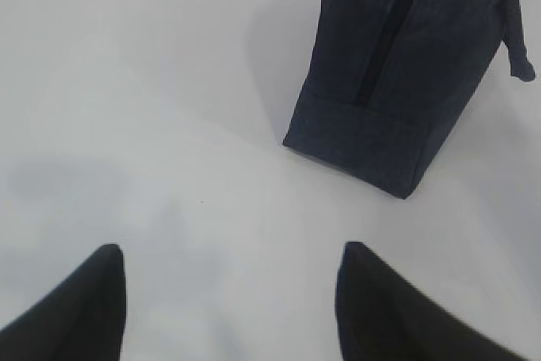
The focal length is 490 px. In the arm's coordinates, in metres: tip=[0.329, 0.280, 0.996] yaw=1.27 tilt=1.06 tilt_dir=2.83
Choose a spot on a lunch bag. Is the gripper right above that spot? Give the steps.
Lunch bag: at (412, 55)
Where the gripper would land: below the image
Gap right in the image ≈ 0.127 m
Gap up in the image ≈ 0.209 m
Image right, in the arm's axes = (cos(yaw), sin(yaw)) = (cos(1.27), sin(1.27)) = (0.296, 0.955)
Image up, in the arm's axes = (-sin(yaw), cos(yaw)) = (-0.955, 0.296)
Move = gap right × image right + gap up × image up = 0.127 × (0.296, 0.955) + 0.209 × (-0.955, 0.296) = (-0.162, 0.183) m
Target = tip + move = (0.329, 0.280) + (-0.162, 0.183) = (0.167, 0.463) m
Distance to move = √((-0.162)² + 0.183²) = 0.244 m
Lined up (within 0.02 m)? 0.244 ≥ 0.02, so no
